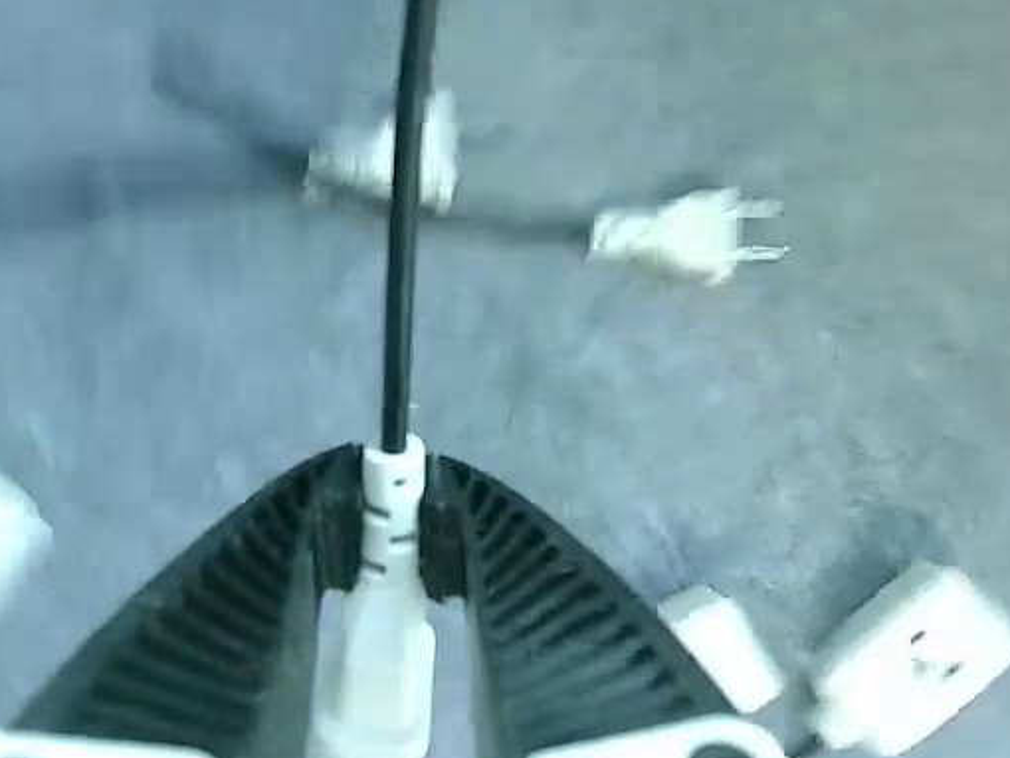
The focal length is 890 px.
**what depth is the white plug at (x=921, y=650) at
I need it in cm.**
It's roughly 24.3 cm from the lens.

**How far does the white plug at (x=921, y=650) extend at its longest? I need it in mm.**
Estimated 59 mm.

